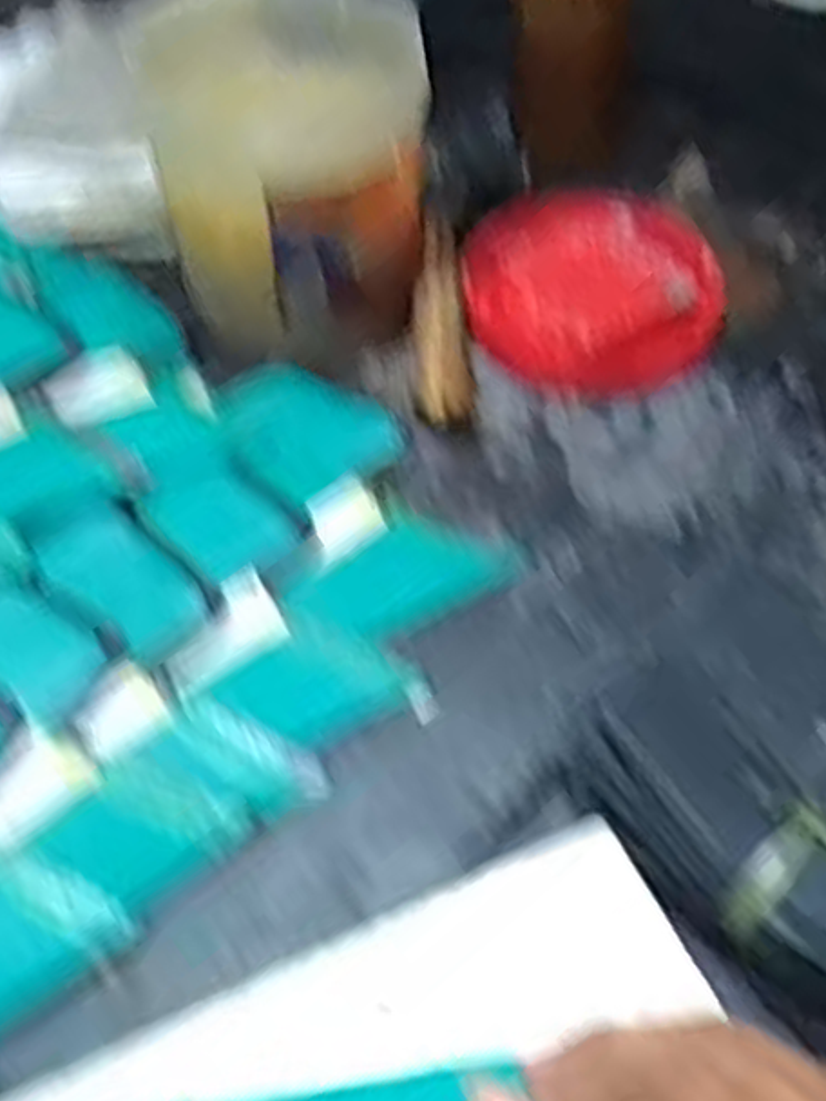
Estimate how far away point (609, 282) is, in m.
0.55
